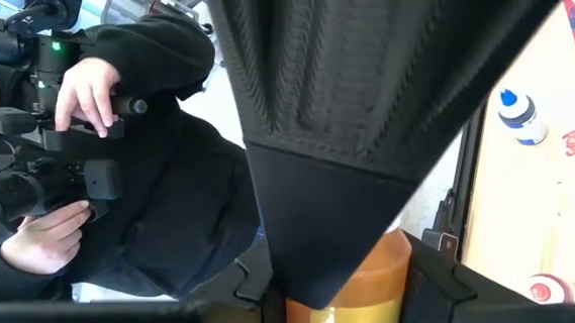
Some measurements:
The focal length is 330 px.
Can I get the width of the bottle at (x=517, y=110)? Tell me briefly. 0.038 m, roughly.
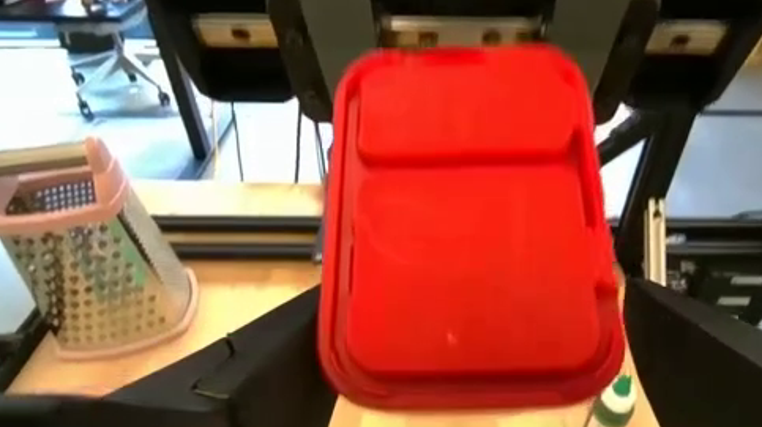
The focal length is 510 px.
Can I get the width of the lid at (x=472, y=322)? Tell me briefly. 0.047 m, roughly.
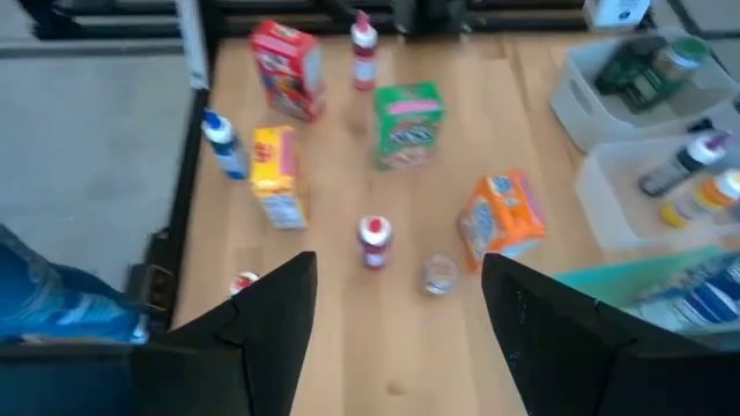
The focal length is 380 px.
Can I get the width of the red carton at (x=286, y=50)? Tell me briefly. 0.082 m, roughly.
